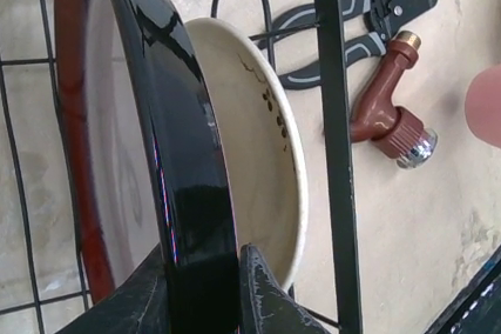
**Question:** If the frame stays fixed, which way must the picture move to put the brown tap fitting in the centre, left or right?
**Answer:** Left

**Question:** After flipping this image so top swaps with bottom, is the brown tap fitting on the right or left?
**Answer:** Right

